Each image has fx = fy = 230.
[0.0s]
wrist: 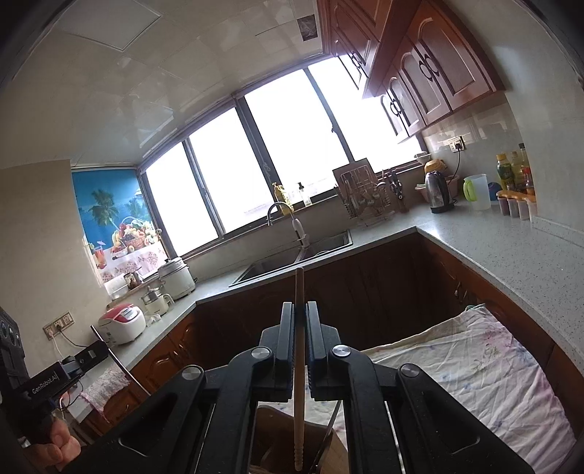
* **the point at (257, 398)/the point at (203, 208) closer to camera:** the point at (257, 398)
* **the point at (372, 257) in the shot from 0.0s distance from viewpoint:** 3.7 ft
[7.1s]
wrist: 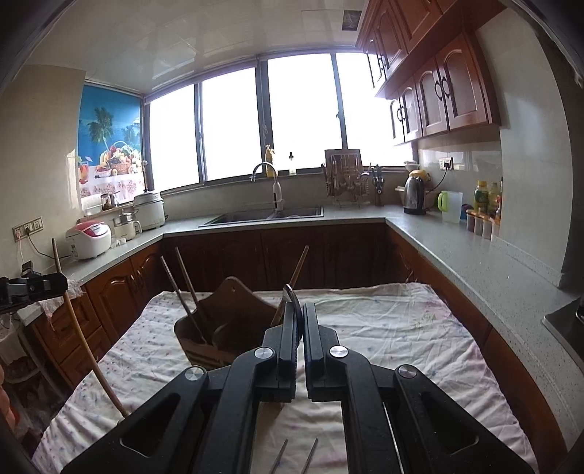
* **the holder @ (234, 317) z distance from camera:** 1.0 ft
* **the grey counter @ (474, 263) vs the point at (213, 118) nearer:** the grey counter @ (474, 263)
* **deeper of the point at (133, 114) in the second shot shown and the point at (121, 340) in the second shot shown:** the point at (133, 114) in the second shot shown
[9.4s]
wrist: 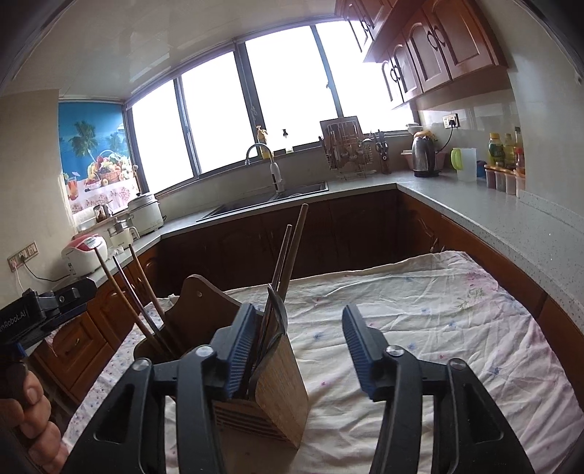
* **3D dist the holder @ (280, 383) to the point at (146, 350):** 0.5 ft
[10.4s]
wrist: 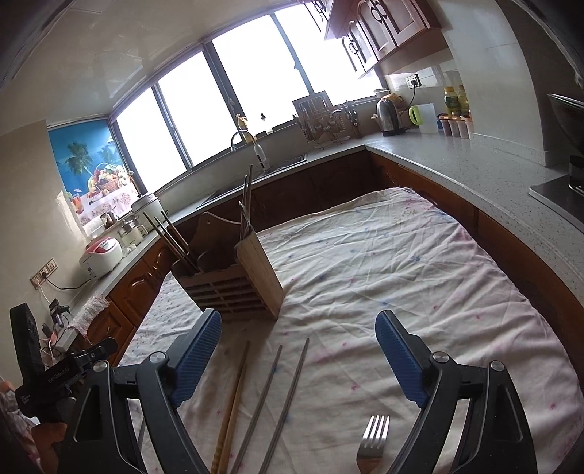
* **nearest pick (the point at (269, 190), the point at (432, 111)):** the point at (432, 111)
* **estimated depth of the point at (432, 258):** 1.0 ft
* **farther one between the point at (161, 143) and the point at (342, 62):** the point at (161, 143)
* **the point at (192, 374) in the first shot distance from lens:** 0.2 ft
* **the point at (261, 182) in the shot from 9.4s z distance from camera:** 5.4 ft
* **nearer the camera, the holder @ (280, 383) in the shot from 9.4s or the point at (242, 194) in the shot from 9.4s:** the holder @ (280, 383) in the shot from 9.4s
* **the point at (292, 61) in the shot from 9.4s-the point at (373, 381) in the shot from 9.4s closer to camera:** the point at (373, 381) in the shot from 9.4s
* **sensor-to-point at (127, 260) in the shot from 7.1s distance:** 3.3 ft
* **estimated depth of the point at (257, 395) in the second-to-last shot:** 0.4 ft
